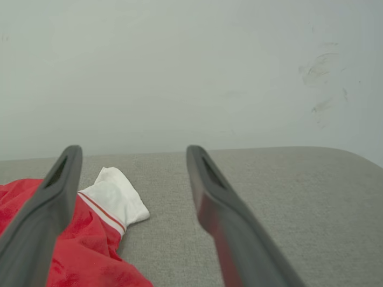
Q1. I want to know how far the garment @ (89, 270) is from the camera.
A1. 7.8 inches.

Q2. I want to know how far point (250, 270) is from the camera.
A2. 2.6 inches.

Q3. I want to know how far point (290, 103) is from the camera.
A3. 27.5 inches.

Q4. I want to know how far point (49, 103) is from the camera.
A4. 24.9 inches.

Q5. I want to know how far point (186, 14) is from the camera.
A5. 23.4 inches.

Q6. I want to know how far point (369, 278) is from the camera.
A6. 11.0 inches.

